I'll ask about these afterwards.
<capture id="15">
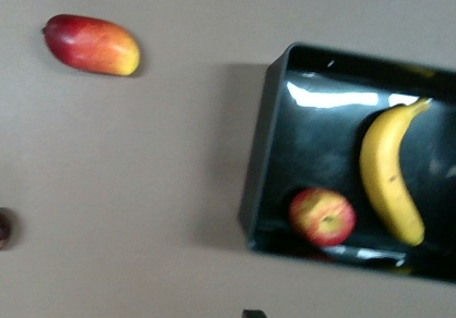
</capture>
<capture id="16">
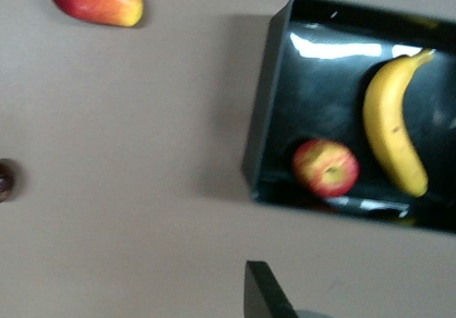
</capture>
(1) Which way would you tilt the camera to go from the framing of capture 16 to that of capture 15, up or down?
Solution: up
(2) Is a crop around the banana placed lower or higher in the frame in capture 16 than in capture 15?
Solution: higher
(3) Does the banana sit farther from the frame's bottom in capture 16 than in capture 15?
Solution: yes
